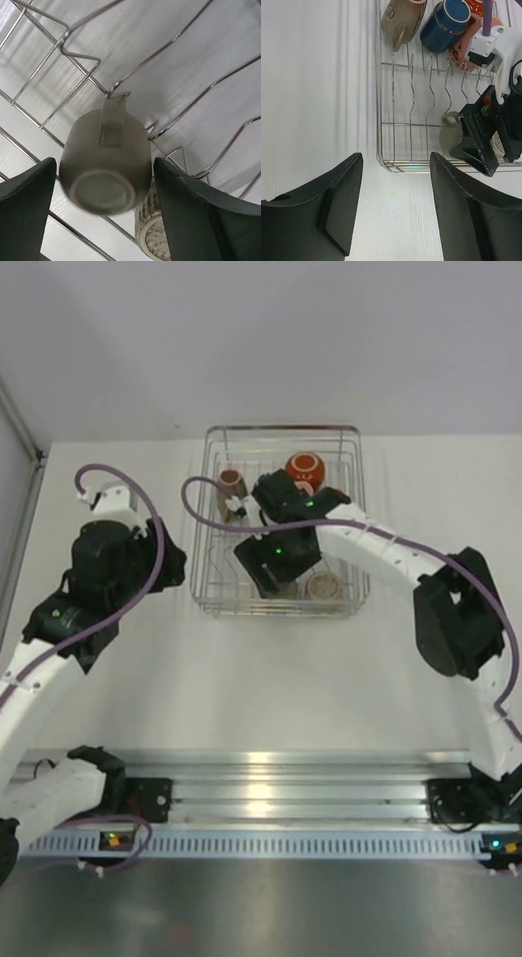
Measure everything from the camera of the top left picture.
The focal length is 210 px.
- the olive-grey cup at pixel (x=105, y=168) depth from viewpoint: 126 mm
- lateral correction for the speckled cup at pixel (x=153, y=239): right
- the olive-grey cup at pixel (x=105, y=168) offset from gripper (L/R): right: 1 mm
